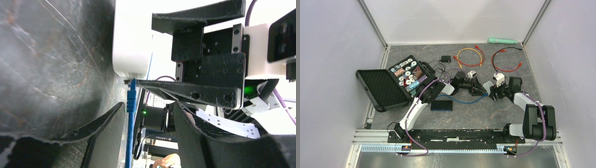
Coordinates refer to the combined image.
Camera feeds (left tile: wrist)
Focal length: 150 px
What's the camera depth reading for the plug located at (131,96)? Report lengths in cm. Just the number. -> 14.2
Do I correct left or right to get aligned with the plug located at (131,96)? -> left
